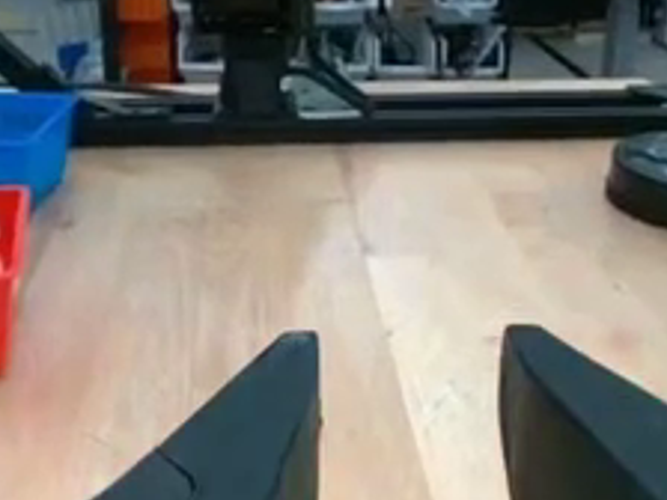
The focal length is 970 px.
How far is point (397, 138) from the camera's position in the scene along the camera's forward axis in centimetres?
76.1

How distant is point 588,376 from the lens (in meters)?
0.092

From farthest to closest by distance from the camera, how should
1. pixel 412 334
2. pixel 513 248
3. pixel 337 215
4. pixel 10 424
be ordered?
pixel 337 215, pixel 513 248, pixel 412 334, pixel 10 424

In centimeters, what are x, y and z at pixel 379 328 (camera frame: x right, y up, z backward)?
(2.3, -3.9, -48.7)

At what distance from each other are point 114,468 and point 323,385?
102 millimetres

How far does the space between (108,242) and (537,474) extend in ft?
1.675

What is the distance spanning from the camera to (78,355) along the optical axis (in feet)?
1.506

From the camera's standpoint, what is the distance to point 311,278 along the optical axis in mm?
539

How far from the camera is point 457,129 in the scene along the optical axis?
764 millimetres

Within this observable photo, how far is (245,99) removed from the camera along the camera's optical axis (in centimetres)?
74.9

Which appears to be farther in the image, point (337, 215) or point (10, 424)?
point (337, 215)

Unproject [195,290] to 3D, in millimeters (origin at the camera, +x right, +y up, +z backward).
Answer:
(-75, -21, -522)

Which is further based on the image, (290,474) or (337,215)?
(337,215)

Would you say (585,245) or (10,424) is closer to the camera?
(10,424)

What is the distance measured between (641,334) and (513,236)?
0.421 ft

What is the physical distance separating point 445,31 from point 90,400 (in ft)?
6.793

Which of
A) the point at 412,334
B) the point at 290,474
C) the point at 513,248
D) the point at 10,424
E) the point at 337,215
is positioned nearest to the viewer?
the point at 290,474

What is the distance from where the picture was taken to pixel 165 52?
2.658 metres

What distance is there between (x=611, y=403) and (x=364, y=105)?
0.698 metres

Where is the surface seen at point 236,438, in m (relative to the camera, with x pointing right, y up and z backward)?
(-0.008, -0.015, -0.077)

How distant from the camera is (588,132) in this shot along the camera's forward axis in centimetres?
77.2

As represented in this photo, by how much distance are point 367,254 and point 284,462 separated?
49.6 centimetres

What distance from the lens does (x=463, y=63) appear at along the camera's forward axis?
2389 mm
